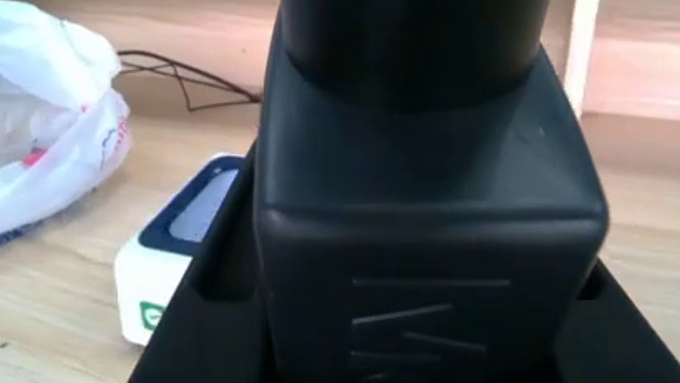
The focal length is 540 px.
Which sits further from the lens, the spot at (297, 378) or the spot at (659, 92)?
A: the spot at (297, 378) B: the spot at (659, 92)

B

Which sits further from the lens, the spot at (92, 232) or the spot at (453, 130)?
A: the spot at (92, 232) B: the spot at (453, 130)

A

Which sits further from the lens, the spot at (349, 315) or the spot at (606, 125)?
A: the spot at (606, 125) B: the spot at (349, 315)

A

Along the viewing direction, how far away is the spot at (345, 48)?
A: 62 mm B: 35 mm

A

The spot at (453, 130) and the spot at (349, 315): distance?
A: 50 mm B: 25 mm

B

